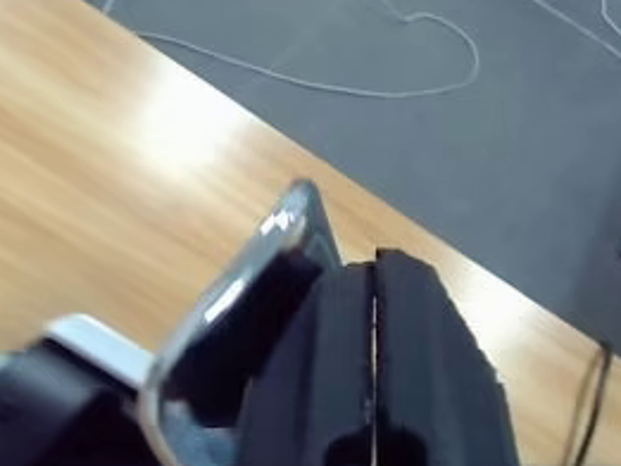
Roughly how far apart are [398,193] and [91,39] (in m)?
1.14

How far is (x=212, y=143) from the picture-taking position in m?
0.56

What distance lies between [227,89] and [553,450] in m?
1.32

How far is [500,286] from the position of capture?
57.0 centimetres

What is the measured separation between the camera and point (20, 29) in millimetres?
564

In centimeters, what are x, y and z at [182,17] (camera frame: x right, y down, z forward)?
(-30.2, -50.5, 175.5)

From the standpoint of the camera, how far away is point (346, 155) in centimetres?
167.1

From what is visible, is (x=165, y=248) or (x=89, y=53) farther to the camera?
(x=89, y=53)

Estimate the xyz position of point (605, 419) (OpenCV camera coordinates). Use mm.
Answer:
(229, 145, 527)

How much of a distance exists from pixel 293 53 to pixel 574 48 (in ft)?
3.33

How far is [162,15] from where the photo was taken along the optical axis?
1.74 m

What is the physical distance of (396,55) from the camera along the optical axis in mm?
1946

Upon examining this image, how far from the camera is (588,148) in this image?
2007 millimetres

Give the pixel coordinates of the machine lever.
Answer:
[239,300]

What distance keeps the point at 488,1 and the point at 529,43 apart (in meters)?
0.19

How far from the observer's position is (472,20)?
2175 mm

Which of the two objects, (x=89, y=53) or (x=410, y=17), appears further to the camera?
(x=410, y=17)
